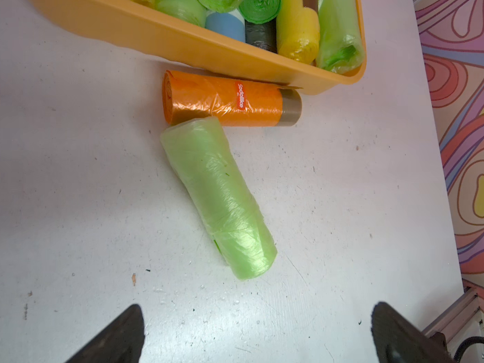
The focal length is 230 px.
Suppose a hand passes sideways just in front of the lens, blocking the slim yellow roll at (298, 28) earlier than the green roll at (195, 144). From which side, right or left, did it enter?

right

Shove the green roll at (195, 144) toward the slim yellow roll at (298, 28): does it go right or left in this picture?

right

